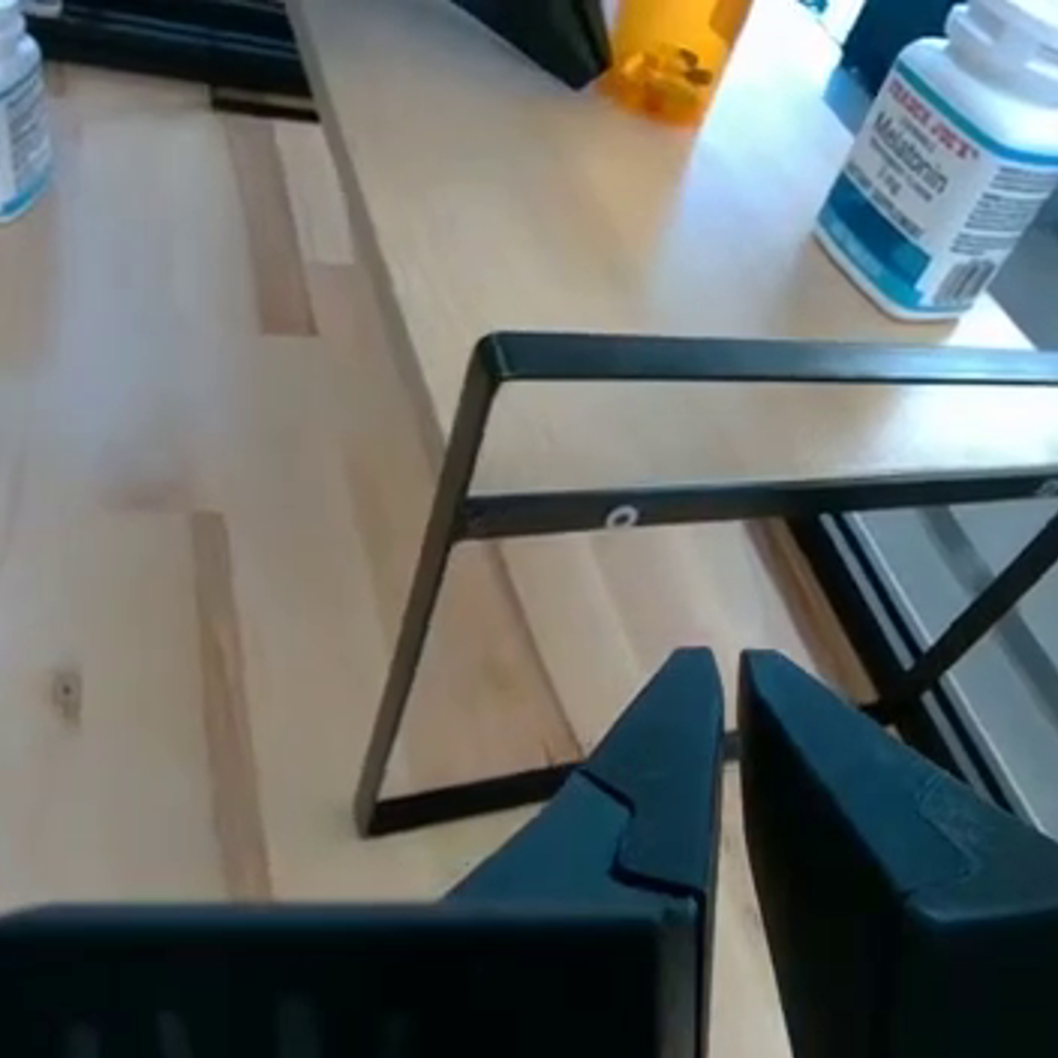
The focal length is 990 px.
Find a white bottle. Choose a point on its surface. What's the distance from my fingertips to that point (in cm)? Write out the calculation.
Where the fingertips would meet: pixel (748, 704), depth ≈ 10.9 cm
White bottle: pixel (972, 136), depth ≈ 24.7 cm
Forward = object depth − fingertip depth = 24.7 − 10.9 = 13.8 cm
Right of the fingertips ≈ 7.0 cm
Down from the fingertips ≈ -12.0 cm
Total distance = √(forward² + right² + down²) = √(13.8² + 7.0² + (-12.0)²) = 19.6 cm
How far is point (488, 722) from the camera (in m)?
0.319
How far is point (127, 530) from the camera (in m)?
0.320
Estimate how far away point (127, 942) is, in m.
0.034
